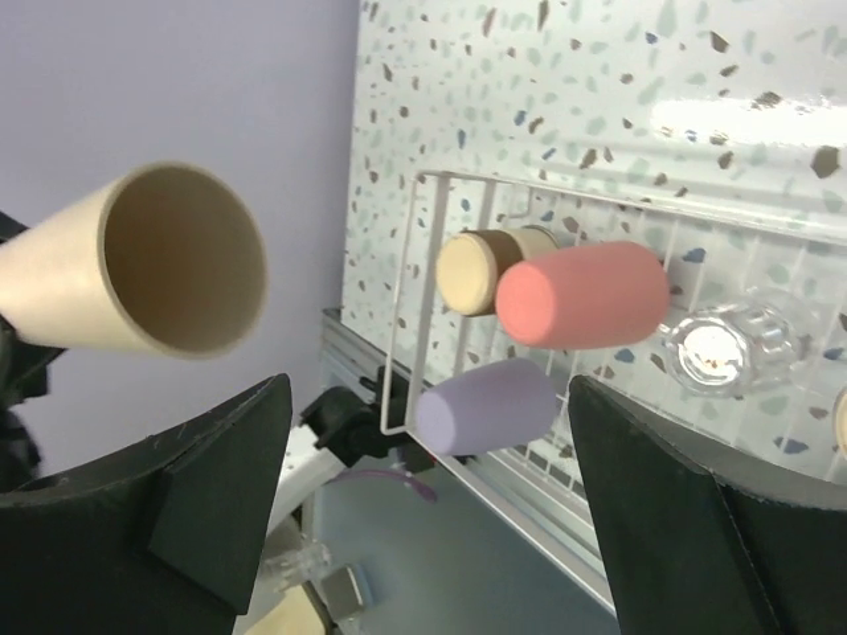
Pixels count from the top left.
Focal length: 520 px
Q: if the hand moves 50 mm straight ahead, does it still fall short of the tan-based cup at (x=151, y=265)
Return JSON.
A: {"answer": true}
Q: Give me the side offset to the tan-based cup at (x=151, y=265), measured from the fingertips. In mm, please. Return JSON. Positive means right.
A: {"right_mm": -146}
